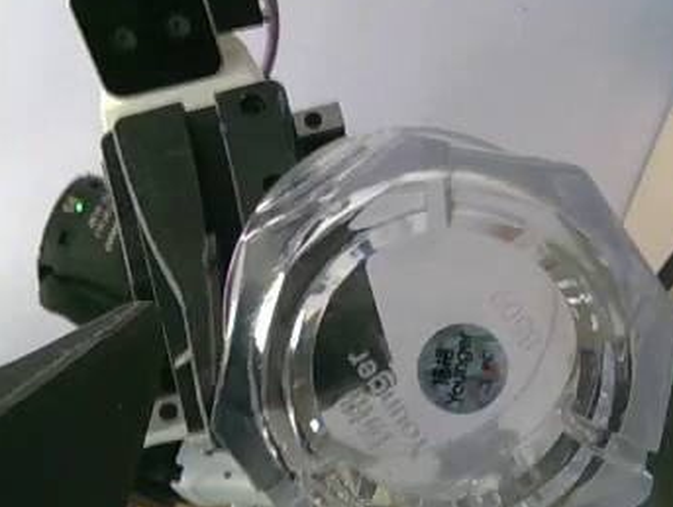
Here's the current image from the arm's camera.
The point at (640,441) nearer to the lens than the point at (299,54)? yes
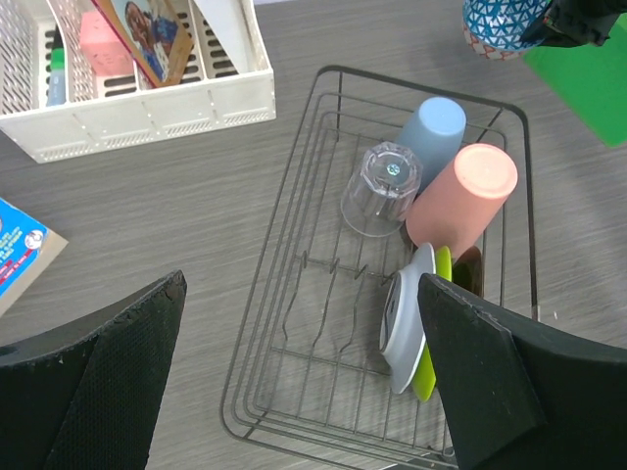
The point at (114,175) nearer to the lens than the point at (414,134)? no
